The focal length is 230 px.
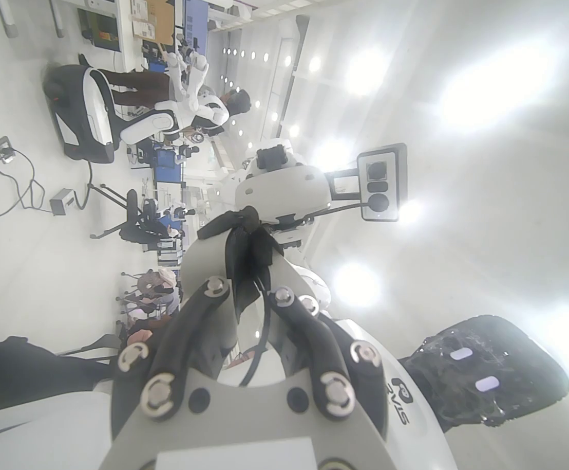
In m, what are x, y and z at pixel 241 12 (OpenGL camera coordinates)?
(-1.158, 5.667, -5.792)

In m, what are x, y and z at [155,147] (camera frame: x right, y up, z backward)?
(-2.379, 1.588, -3.904)

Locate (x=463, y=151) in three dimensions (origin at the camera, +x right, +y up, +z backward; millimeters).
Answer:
(2073, 979, -3033)

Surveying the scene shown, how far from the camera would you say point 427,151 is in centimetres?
331.4

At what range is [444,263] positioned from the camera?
3.275 metres

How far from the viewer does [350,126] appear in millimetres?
4257

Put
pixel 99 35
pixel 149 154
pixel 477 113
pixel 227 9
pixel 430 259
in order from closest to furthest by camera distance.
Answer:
pixel 99 35, pixel 477 113, pixel 430 259, pixel 149 154, pixel 227 9

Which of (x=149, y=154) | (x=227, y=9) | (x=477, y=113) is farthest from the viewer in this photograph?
(x=227, y=9)

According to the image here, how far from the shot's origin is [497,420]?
43.6cm

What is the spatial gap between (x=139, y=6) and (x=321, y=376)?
7.564 feet

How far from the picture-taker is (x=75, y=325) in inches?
73.32

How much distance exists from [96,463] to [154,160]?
4.805m

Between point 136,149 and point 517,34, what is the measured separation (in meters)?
5.123

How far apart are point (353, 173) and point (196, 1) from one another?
23.342ft

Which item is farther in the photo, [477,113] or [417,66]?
[417,66]

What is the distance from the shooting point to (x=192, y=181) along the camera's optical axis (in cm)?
607.0

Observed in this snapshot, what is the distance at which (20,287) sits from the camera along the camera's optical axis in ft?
3.915

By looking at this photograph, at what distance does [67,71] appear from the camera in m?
1.509

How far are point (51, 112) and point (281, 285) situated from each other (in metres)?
2.452

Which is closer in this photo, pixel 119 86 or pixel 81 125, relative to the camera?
pixel 81 125

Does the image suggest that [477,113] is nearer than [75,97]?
No

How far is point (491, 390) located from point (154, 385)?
58.0 cm

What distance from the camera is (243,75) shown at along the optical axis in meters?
6.732
